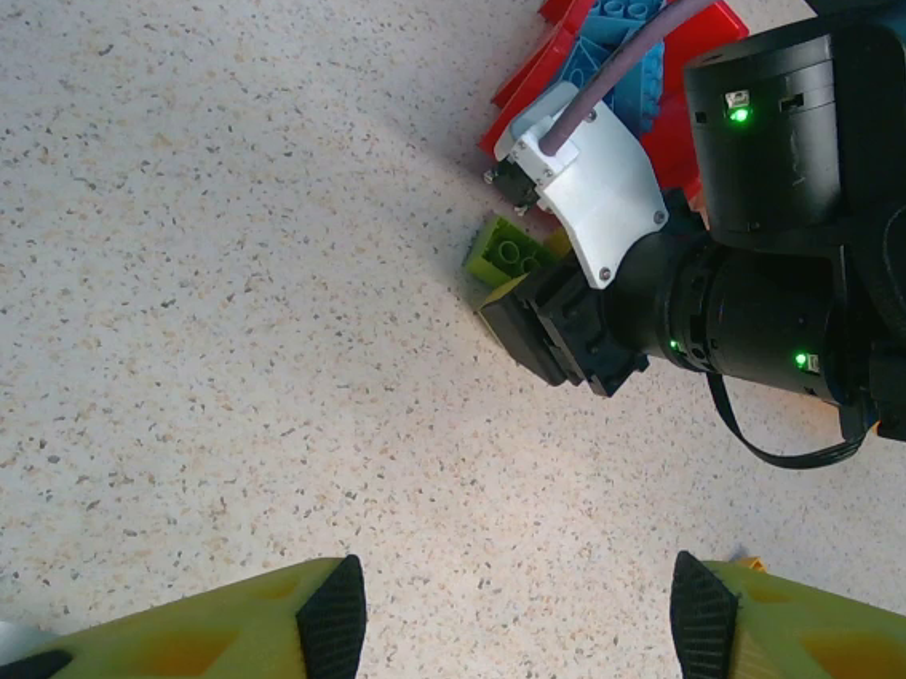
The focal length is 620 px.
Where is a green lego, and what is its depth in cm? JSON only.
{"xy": [502, 254], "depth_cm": 35.9}
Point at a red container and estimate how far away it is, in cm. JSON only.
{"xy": [711, 27], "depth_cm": 41.5}
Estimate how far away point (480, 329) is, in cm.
35.8
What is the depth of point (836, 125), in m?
0.176
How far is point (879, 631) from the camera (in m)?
0.067
